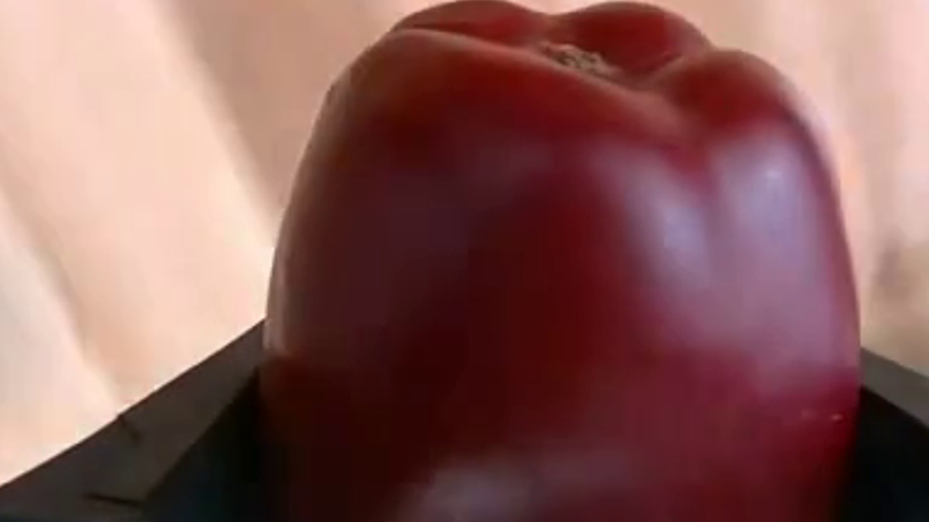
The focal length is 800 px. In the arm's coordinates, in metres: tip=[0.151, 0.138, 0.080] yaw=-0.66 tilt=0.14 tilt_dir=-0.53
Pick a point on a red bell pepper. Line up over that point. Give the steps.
Red bell pepper: at (562, 373)
Where the gripper would land: (558, 357)
Error right in the picture ≈ -0.009 m
Error up in the picture ≈ 0.020 m, after correcting for the viewing angle (in raw pixels, the point is below the landing spot)
Picture right, in the arm's axes = (cos(yaw), sin(yaw)) = (cos(-0.66), sin(-0.66)) = (0.790, -0.613)
Picture up, in the arm's axes = (-sin(yaw), cos(yaw)) = (0.613, 0.790)
Move = error right × picture right + error up × picture up = -0.009 × (0.790, -0.613) + 0.020 × (0.613, 0.790) = (0.005, 0.021) m
Goal = tip + move = (0.151, 0.138) + (0.005, 0.021) = (0.156, 0.159) m
Length of the move = √(0.005² + 0.021²) = 0.022 m
Lined up before the move (within 0.02 m)? 0.022 ≥ 0.02, so no
